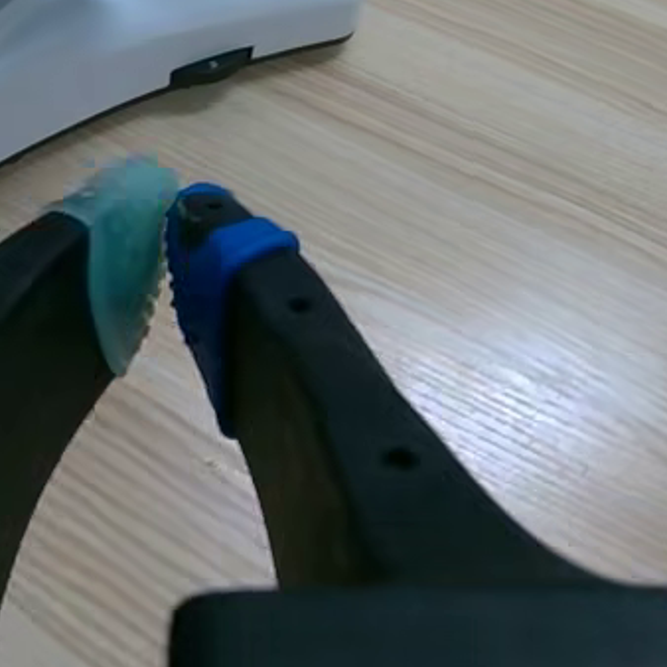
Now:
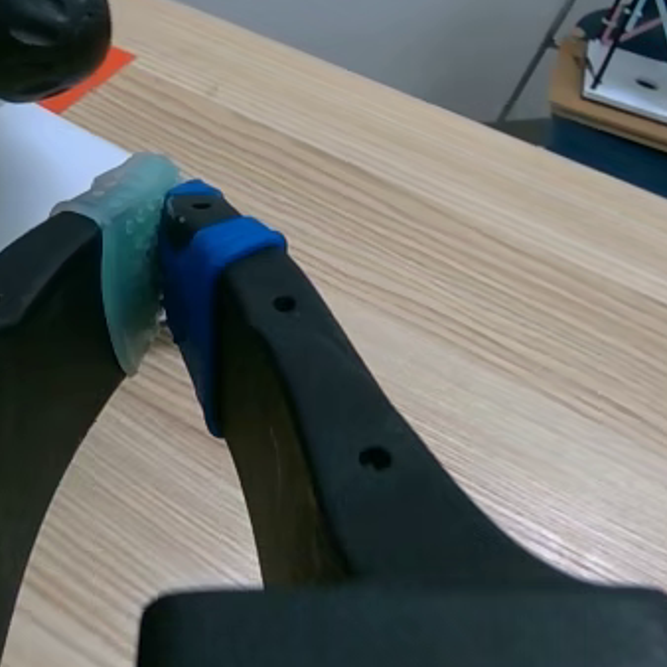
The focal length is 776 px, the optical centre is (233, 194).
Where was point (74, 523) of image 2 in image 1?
[269, 170]
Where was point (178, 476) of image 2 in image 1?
[335, 143]
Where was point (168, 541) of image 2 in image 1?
[335, 180]
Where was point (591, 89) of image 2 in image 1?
out of view
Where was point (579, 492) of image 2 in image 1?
[612, 154]
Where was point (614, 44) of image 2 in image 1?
out of view
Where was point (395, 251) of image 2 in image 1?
out of view
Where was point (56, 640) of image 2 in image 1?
hidden
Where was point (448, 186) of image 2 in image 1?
out of view
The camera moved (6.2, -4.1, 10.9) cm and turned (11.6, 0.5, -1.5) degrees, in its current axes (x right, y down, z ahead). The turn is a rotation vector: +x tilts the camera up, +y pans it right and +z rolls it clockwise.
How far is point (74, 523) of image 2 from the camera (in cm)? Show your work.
In image 1: (269, 170)
Lens distortion: small
With the camera's turn undone = (269, 170) rotated by (-11.6, -0.5, 1.5) degrees = (261, 329)
Disparity in y = 329 - 523 = -194 px
Pixels from centre = 329 - 194 = 135 px
Depth = (focal length × move down - pixels from centre × move ahead) / disparity = (776 × (-4.1) - 135 × 10.9) / (-194) = (-3181.6 - 1471.5) / (-194) = -4653.1 / (-194) = 24.0 cm
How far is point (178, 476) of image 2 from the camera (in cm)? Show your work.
In image 1: (335, 143)
Lens distortion: small
With the camera's turn undone = (335, 143) rotated by (-11.6, -0.5, 1.5) degrees = (328, 303)
Disparity in y = 303 - 476 = -173 px
Pixels from centre = 303 - 194 = 109 px
Depth = (focal length × move down - pixels from centre × move ahead) / disparity = (776 × (-4.1) - 109 × 10.9) / (-173) = (-3181.6 - 1188.1) / (-173) = -4369.7 / (-173) = 25.3 cm
